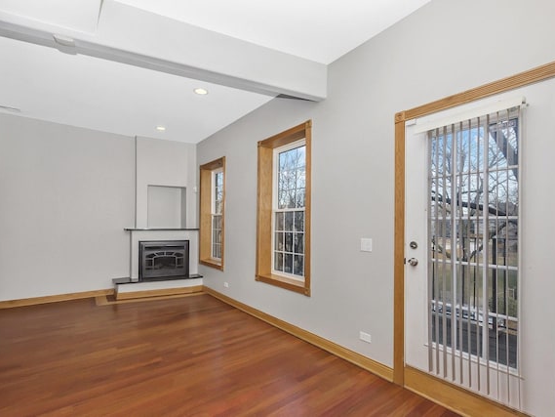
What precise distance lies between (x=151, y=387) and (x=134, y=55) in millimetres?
2466

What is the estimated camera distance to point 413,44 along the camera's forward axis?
7.86 ft

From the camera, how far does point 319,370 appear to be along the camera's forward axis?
265cm

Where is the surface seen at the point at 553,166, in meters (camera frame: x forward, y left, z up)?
(1.70, -1.48, 0.22)

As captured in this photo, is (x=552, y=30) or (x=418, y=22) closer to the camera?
(x=552, y=30)

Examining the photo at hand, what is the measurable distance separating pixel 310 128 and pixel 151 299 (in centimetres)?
377

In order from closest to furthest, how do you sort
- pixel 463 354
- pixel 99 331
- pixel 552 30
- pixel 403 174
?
pixel 552 30, pixel 463 354, pixel 403 174, pixel 99 331

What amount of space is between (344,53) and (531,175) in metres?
1.88

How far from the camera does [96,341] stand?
10.8ft

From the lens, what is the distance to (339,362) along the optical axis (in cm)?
279

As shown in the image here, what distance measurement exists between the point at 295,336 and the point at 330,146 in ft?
6.67

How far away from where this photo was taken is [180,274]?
18.8 feet

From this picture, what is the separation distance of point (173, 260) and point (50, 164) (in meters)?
2.43

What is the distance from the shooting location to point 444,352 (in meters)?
2.13

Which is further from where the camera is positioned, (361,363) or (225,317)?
(225,317)

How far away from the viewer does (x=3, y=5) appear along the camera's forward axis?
194cm

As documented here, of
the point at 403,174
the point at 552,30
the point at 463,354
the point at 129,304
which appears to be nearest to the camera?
the point at 552,30

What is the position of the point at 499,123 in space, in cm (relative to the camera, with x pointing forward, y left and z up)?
(191, -134, 51)

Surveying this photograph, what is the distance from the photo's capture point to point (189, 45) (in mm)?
2495

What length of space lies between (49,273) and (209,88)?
12.6 feet

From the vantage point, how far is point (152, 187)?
6.00 meters

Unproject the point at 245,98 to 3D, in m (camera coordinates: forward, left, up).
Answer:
(3.91, 0.40, 1.36)

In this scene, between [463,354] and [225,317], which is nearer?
[463,354]
